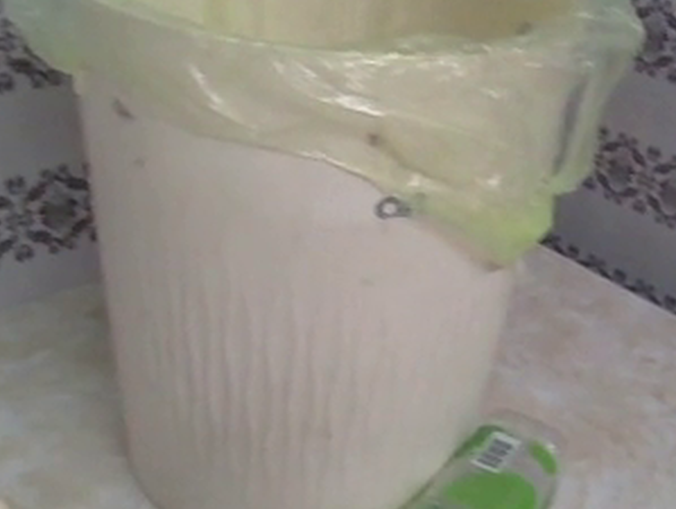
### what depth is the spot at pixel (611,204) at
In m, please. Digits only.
0.870

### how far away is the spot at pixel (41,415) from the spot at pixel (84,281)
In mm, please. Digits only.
163

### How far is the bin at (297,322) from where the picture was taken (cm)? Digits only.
41.1

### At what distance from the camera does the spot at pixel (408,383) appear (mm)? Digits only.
448

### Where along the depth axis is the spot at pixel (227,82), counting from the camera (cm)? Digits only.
34.9

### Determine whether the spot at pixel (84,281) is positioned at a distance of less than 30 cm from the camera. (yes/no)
No

